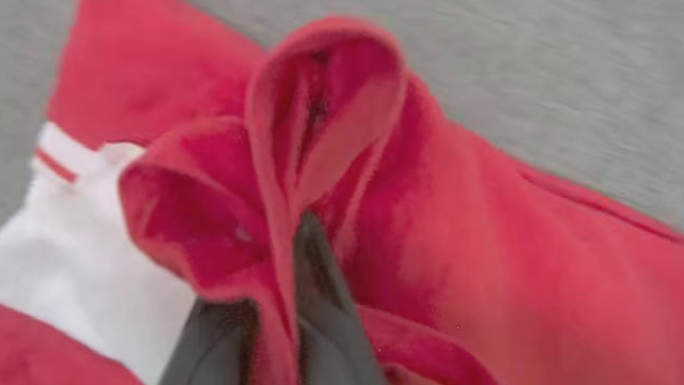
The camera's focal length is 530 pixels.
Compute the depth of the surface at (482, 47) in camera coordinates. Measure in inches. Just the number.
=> 6.9
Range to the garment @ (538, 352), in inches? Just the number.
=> 5.9
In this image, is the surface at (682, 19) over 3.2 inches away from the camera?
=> yep
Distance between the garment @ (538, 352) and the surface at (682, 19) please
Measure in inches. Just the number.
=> 4.6
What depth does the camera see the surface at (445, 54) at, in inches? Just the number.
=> 6.8
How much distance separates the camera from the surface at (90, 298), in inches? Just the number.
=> 5.5
